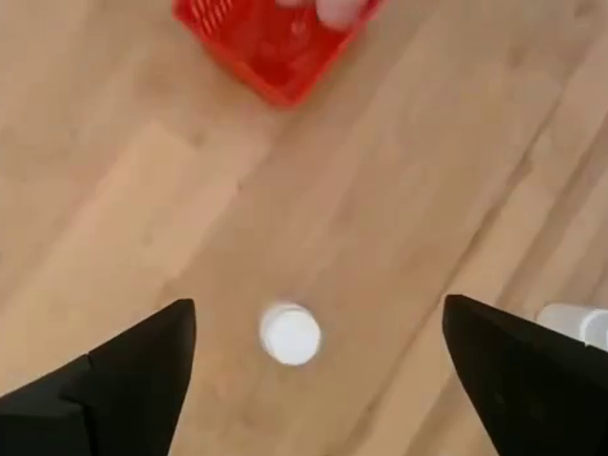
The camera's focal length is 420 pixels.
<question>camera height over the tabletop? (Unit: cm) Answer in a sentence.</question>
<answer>The lens's height over the tabletop is 34.3 centimetres.</answer>
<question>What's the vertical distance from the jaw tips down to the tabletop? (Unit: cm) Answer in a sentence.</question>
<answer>The fingertips are 23.4 centimetres off the tabletop.</answer>
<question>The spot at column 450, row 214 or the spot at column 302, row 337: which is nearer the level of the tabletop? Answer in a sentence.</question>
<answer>Of the spot at column 450, row 214 and the spot at column 302, row 337, the spot at column 450, row 214 is lower.</answer>
